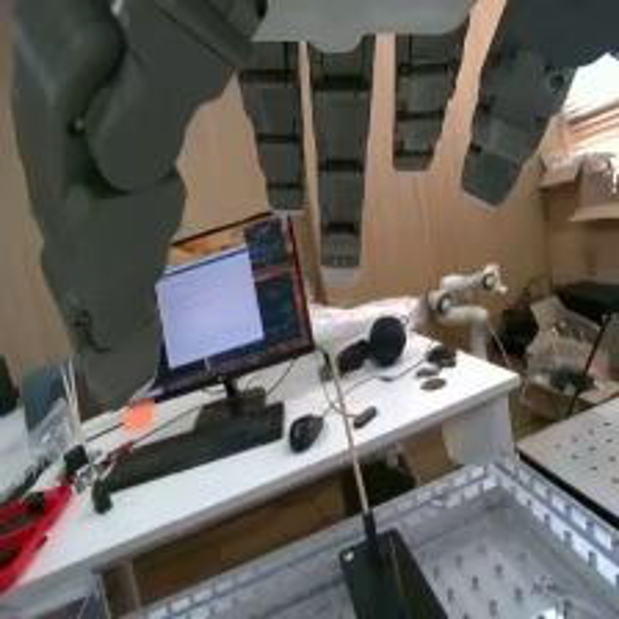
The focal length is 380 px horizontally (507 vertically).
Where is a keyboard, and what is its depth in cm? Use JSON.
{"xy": [205, 443], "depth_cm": 90.3}
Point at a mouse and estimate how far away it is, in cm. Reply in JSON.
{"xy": [305, 432], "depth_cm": 78.9}
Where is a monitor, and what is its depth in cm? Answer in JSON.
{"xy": [230, 299], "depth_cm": 105.6}
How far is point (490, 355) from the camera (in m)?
2.98
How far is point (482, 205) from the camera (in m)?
2.93
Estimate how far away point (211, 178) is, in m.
2.68
